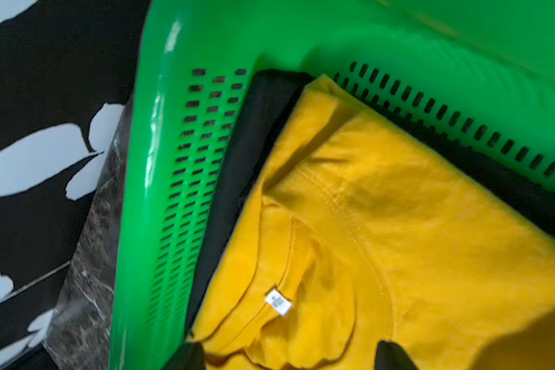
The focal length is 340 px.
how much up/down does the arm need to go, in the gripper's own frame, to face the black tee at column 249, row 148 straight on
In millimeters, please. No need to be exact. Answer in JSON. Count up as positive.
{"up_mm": 11}
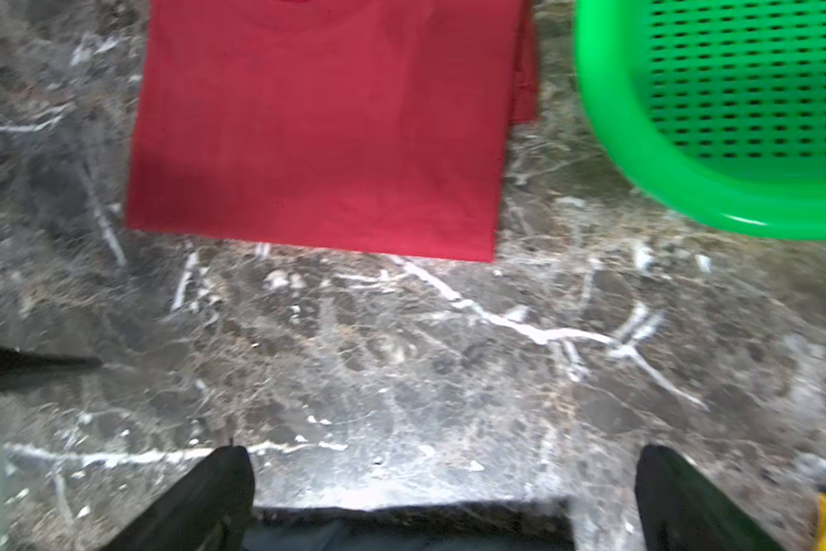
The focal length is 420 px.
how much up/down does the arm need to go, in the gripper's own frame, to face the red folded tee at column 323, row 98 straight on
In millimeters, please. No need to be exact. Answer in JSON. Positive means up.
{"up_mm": 30}
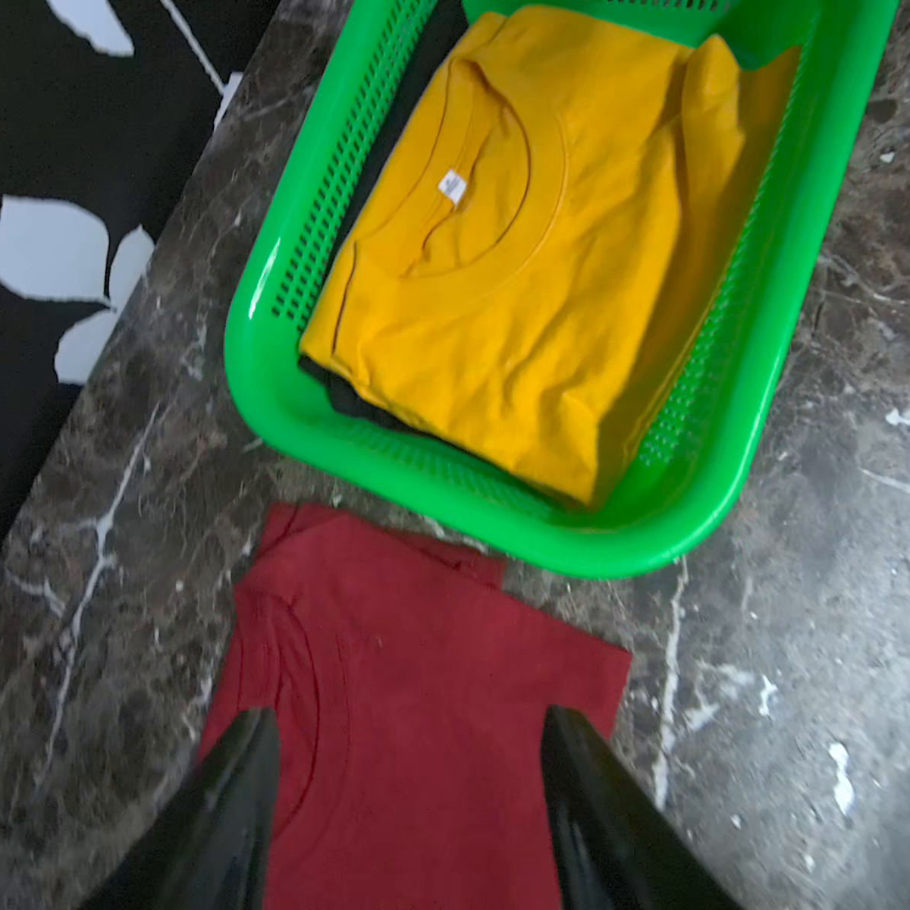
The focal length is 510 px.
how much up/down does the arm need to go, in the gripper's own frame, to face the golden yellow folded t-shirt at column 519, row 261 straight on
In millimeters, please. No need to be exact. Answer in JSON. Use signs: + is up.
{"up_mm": 43}
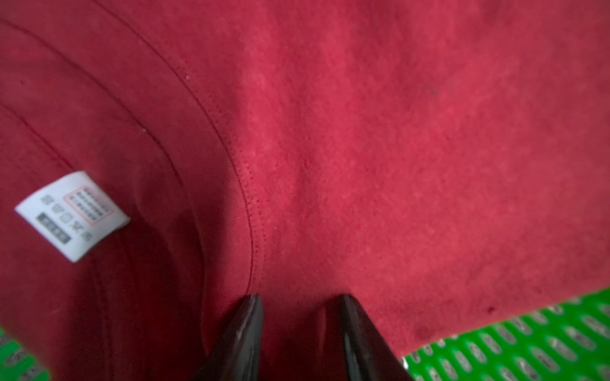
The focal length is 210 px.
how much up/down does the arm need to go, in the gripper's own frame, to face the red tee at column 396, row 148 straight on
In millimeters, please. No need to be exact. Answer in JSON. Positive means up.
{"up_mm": 62}
